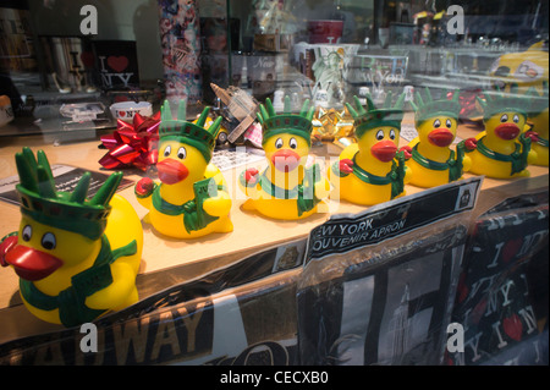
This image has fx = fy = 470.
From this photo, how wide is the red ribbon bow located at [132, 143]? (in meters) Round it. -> From the image, the width of the red ribbon bow located at [132, 143] is estimated at 0.07 m.
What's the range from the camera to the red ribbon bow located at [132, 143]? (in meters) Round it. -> The red ribbon bow located at [132, 143] sits 0.44 m from the camera.
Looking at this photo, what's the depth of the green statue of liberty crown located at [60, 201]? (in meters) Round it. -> Measured from the camera, the green statue of liberty crown located at [60, 201] is 0.23 m away.
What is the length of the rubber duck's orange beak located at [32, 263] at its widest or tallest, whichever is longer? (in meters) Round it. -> Based on the photo, the length of the rubber duck's orange beak located at [32, 263] is estimated at 0.03 m.
